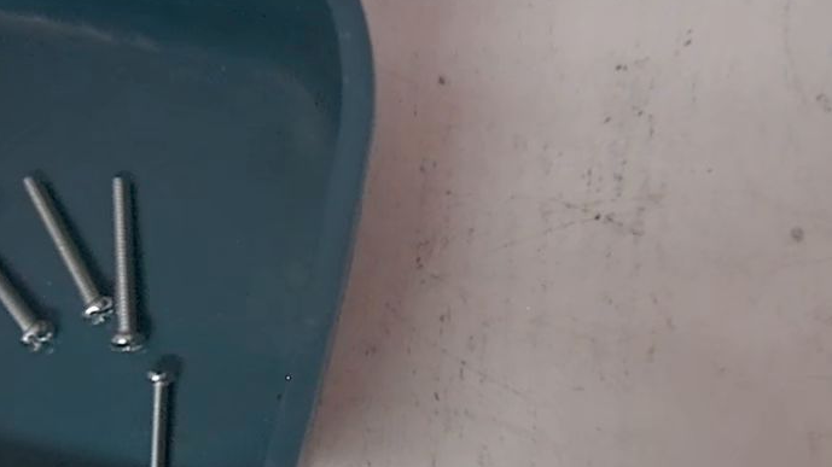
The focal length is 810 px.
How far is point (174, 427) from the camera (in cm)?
21.0
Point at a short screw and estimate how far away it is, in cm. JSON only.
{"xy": [34, 322], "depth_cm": 21.5}
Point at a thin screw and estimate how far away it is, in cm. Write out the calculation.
Pixel: (34, 187)
Endpoints: (31, 175), (104, 321)
Size in pixels = √((104 - 31)² + (321 - 175)²) = 163 px
Actual size ≈ 4.5 cm
Depth = focal length × actual size / size in pixels = 810 × 4.5 / 163 = 22.4 cm
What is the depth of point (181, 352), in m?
0.212
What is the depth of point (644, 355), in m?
0.196
